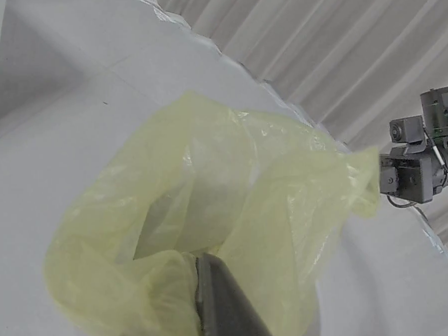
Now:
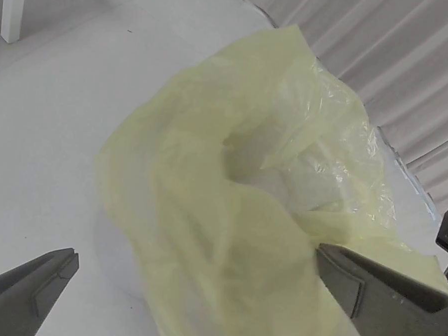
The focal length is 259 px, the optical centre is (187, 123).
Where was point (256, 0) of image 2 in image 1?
[234, 53]
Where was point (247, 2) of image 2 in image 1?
[225, 55]
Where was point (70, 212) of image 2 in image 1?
[49, 300]
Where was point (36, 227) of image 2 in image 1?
[17, 315]
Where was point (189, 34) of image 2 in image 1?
[166, 99]
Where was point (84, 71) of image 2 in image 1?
[60, 151]
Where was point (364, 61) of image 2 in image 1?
[345, 103]
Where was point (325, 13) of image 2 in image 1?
[302, 60]
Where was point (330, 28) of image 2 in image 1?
[308, 74]
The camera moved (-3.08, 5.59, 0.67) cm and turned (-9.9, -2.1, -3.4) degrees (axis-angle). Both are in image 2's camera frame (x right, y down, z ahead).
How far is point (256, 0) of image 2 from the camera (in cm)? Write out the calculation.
In image 1: (234, 53)
Lens distortion: too large to triangulate
Depth by eye: about 117.2 cm
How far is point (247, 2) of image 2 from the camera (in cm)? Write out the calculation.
In image 1: (225, 55)
Lens distortion: too large to triangulate
Depth by eye: about 119.0 cm
